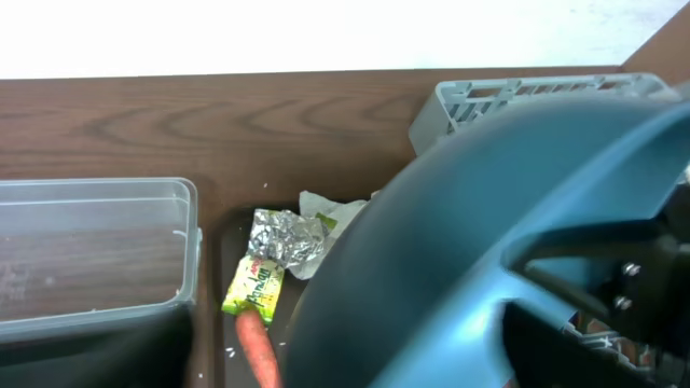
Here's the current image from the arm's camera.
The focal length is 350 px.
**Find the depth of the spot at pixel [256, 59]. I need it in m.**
That's 0.559 m.

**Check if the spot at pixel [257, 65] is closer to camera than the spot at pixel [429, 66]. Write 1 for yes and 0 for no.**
1

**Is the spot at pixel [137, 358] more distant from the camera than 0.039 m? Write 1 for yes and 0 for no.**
1

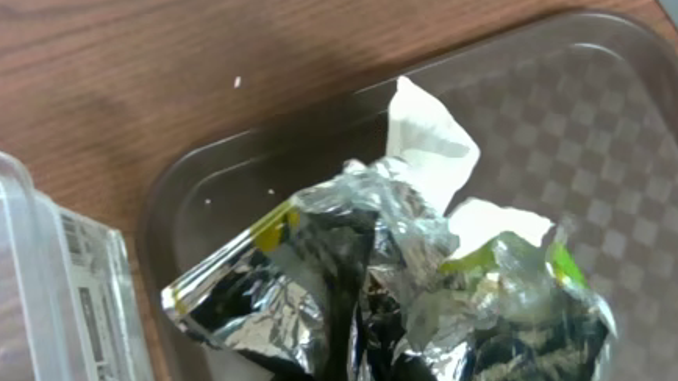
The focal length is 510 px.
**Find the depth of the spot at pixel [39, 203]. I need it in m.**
That's 0.198 m.

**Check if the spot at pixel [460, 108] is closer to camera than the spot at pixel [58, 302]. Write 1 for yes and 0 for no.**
0

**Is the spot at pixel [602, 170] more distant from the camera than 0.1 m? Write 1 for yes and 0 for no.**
1

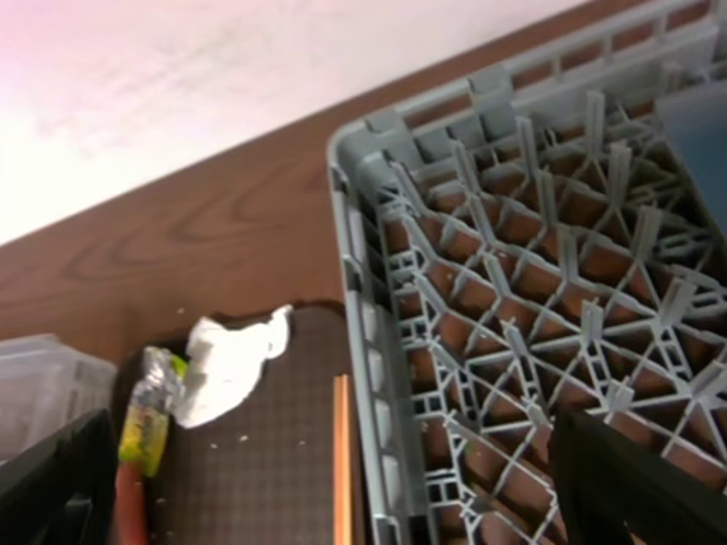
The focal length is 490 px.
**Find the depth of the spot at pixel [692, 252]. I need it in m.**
That's 0.379 m.

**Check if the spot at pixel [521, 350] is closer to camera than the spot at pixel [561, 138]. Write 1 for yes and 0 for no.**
1

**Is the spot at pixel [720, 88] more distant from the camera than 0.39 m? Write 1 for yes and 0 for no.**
0

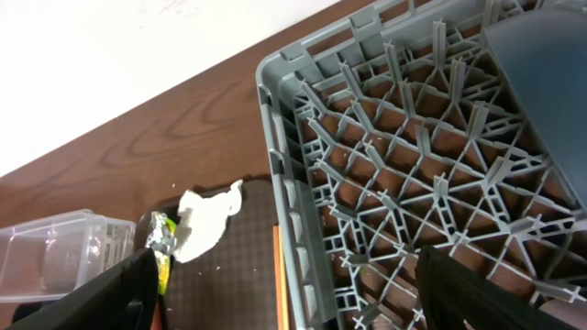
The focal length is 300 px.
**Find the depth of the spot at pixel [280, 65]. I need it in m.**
That's 0.400 m.

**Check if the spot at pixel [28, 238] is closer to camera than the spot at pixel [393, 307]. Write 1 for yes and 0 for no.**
0

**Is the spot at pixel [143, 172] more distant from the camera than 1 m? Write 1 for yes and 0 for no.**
0

